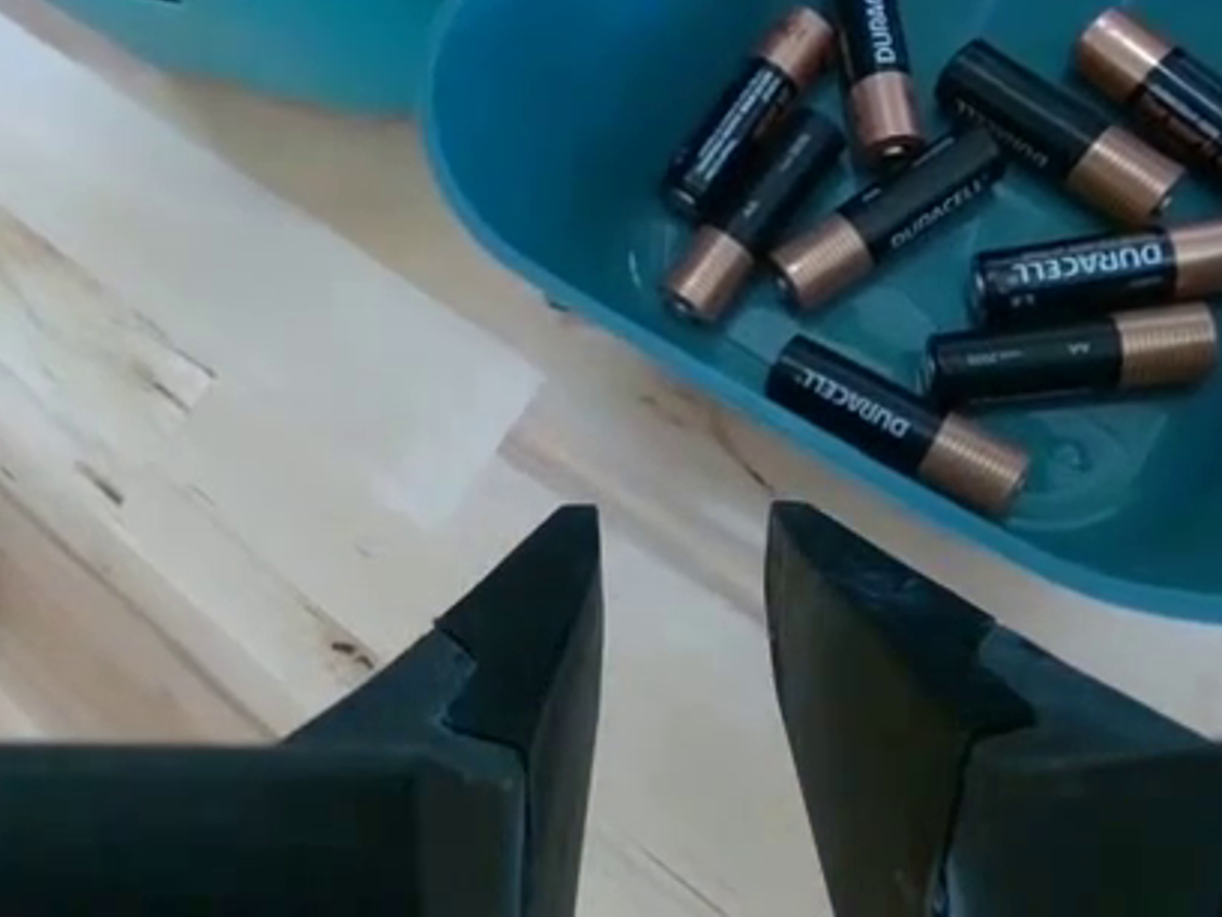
If a box is put right beside the black-and-copper battery @ (1046, 127) on its left-hand side in the picture, is it horizontally closer to the small rigid copper-and-black cylindrical battery @ (789, 64) than the black-and-copper battery @ (1046, 127) is?

yes

Rotate the picture so its left edge becomes the top. Is the small rigid copper-and-black cylindrical battery @ (789, 64) now above or below the black-and-copper battery @ (1046, 127)?

above

